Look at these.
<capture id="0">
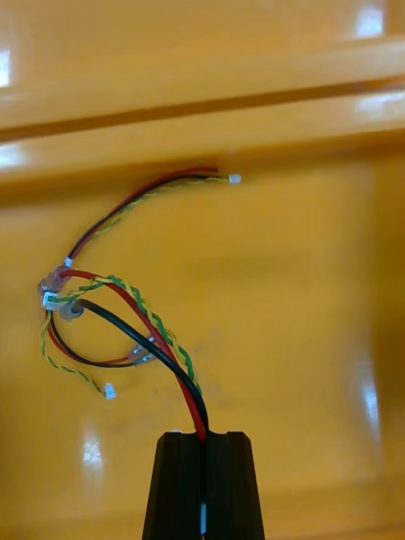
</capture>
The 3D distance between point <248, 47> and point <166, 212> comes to 9.8 centimeters.
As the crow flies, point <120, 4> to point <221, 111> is 10.1 centimeters.
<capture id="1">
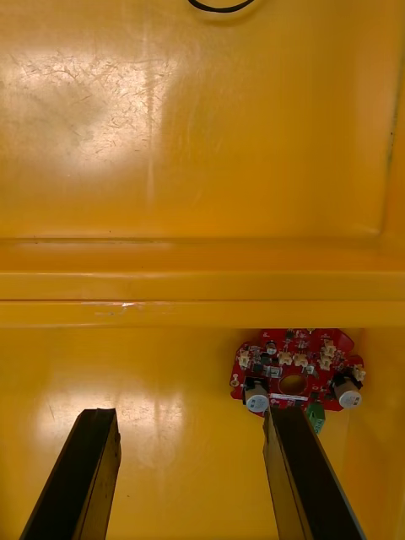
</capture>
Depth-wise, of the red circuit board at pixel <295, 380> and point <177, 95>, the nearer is point <177, 95>.
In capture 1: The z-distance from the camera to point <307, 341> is 22.6 centimeters.
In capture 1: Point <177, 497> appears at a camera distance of 27.6 centimeters.
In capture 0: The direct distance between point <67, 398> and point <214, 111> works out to 19.4 centimeters.
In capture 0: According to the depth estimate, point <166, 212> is 21.8 centimeters from the camera.
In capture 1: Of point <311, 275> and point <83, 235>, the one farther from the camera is point <83, 235>.
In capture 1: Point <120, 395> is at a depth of 25.1 centimeters.
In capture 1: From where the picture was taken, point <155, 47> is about 19.5 centimeters away.
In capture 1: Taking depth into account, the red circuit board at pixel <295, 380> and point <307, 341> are 3.6 centimeters apart.
